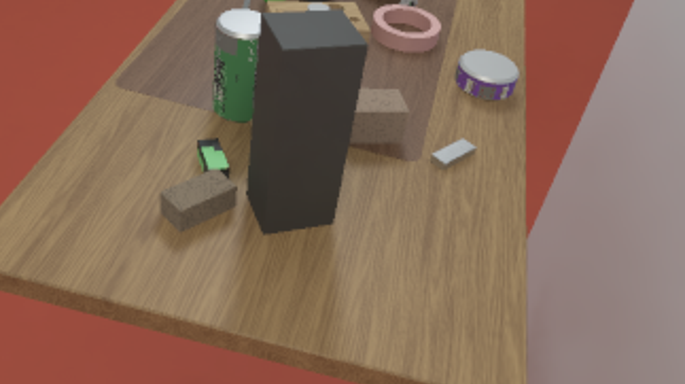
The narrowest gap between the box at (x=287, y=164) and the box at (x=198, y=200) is 1.6 centimeters.
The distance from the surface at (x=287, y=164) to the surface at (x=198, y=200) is 10.5 centimeters.
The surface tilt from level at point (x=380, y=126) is 90°.
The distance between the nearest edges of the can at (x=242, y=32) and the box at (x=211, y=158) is 6.2 centimeters.
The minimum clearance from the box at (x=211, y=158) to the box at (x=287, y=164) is 2.6 centimeters.
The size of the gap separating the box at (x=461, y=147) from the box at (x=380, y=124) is 4.4 centimeters.
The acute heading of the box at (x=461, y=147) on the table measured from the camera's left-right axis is 43°.
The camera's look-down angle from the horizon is 40°.
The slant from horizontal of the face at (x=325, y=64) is 90°.
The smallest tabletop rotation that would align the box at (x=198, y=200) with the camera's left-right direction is 43°.
